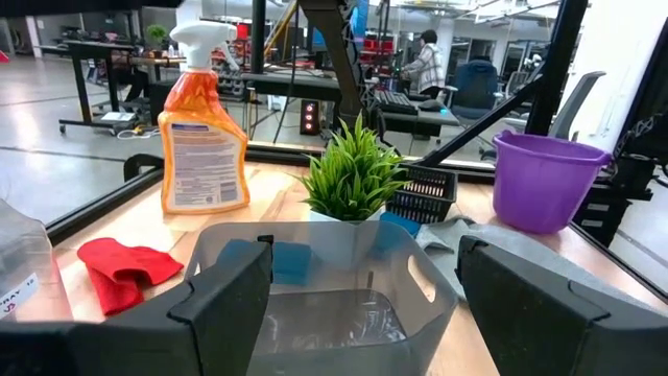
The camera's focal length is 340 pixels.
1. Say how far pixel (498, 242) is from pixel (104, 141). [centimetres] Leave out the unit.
423.0
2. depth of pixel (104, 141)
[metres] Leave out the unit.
3.628
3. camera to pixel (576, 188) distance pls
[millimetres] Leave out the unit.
479
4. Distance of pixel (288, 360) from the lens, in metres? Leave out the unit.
0.218
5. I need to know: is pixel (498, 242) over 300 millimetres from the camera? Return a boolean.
true
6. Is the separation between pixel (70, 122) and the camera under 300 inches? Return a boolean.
true
